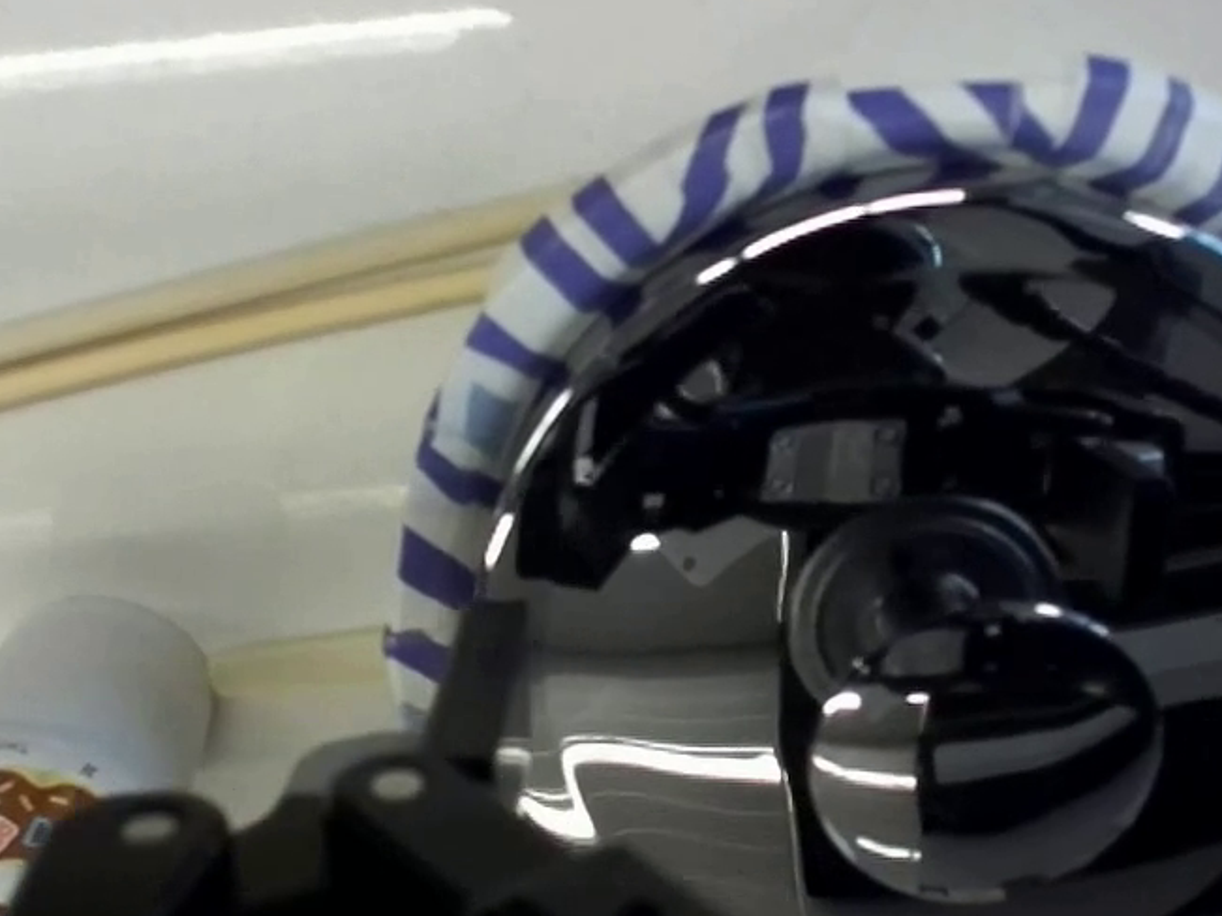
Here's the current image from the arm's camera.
If the image were rotated by two quarter turns, would the round knob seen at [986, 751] sit on the left or right?
Answer:
left
Is a leftward sweep from the image centre the one that risks meeting the round knob?
Answer:
no
